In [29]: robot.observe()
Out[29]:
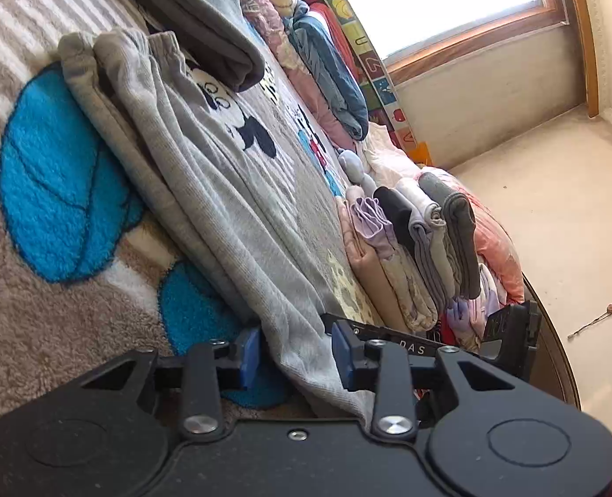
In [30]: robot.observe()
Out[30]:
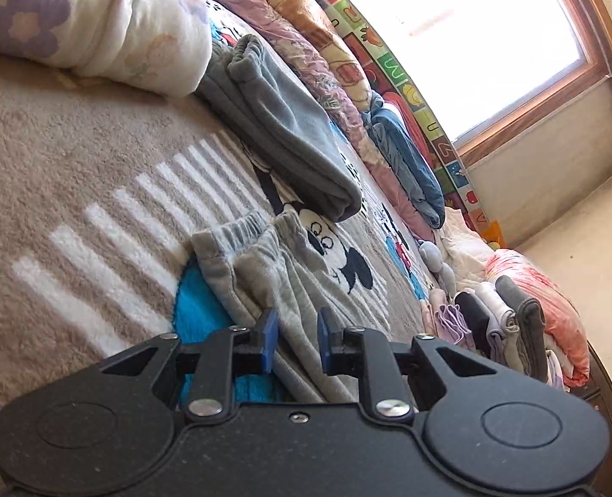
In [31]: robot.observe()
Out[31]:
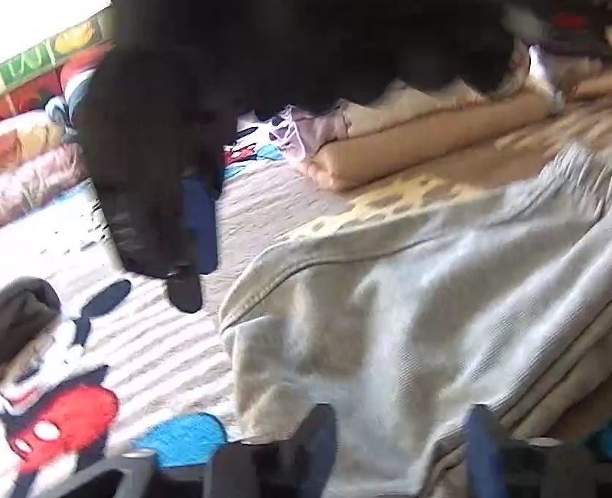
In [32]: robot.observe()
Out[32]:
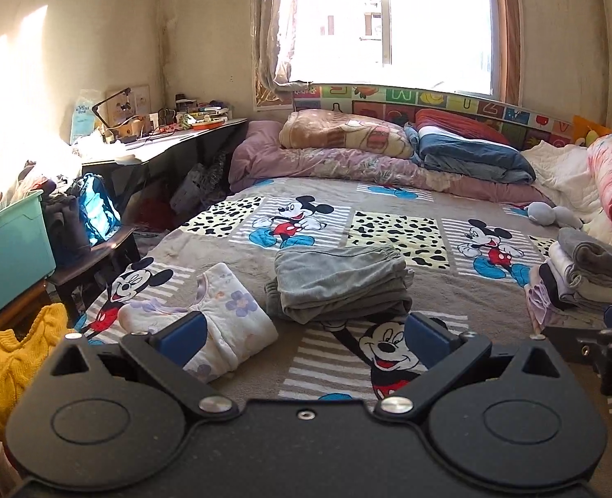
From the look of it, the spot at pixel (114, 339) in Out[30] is 0.10 m from the camera.
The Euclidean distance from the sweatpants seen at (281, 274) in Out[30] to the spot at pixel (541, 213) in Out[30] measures 2.24 m.
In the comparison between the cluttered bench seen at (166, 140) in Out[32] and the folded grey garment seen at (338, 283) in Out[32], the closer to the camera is the folded grey garment.
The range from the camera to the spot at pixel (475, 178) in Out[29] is 1.89 m.
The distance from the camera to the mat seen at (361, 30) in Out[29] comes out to 1.34 m.
